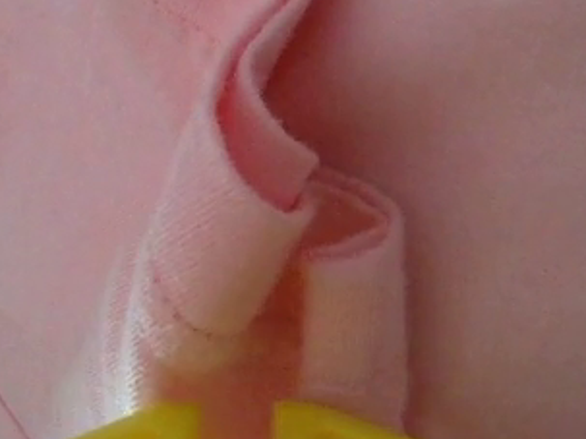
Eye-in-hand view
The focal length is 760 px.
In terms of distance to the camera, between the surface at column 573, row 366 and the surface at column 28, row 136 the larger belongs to the surface at column 28, row 136.
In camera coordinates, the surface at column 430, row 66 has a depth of nine centimetres.
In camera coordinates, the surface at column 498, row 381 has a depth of nine centimetres.
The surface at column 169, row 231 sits nine centimetres from the camera.
